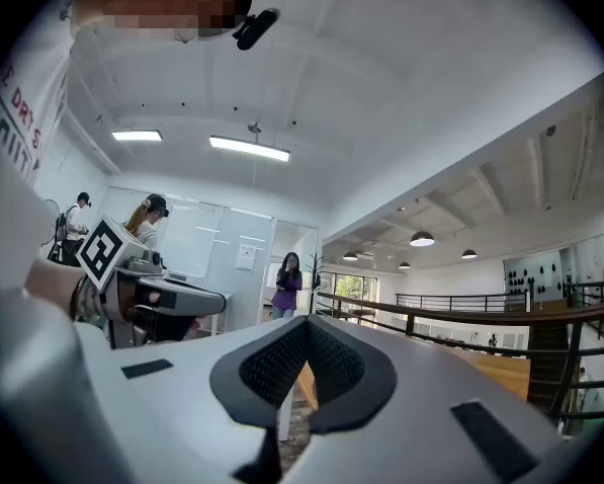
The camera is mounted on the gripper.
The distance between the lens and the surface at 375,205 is 1920 millimeters.
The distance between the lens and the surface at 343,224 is 2745 millimeters.
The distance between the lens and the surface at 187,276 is 2510 millimeters.
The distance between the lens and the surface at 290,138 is 2730 millimeters.
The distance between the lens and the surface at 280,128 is 2532 millimeters.
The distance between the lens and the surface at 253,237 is 3045 millimeters.
